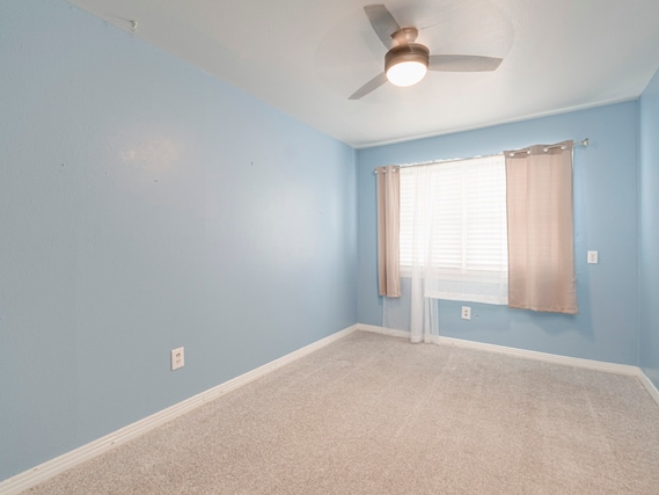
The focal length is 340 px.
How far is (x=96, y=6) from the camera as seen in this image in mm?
1679

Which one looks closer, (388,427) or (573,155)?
(388,427)

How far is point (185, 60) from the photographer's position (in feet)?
7.19

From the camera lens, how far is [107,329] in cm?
180

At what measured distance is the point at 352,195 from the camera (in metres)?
4.24

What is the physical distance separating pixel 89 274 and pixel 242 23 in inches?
62.2

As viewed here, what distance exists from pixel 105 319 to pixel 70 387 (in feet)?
1.17

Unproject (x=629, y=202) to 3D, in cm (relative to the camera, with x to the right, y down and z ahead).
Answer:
(254, -38, 293)

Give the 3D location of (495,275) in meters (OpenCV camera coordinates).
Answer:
(1.68, 0.28, 3.46)

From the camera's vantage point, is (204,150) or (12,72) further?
(204,150)

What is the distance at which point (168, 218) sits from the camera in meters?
2.11

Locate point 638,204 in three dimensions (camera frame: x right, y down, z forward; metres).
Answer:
(2.57, -0.36, 2.88)

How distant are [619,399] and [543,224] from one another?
1488 millimetres

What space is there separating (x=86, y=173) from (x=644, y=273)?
396 centimetres

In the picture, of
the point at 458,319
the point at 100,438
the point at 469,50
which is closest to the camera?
the point at 100,438

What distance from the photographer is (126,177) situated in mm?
1889

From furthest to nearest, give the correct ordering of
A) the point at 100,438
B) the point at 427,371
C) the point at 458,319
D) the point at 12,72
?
the point at 458,319 > the point at 427,371 > the point at 100,438 > the point at 12,72

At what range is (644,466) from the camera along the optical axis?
174 cm

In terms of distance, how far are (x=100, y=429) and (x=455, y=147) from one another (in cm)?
382

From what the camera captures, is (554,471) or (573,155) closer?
(554,471)

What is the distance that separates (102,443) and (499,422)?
2.32 metres

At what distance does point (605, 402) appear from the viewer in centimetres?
242

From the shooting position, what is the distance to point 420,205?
3.81 meters
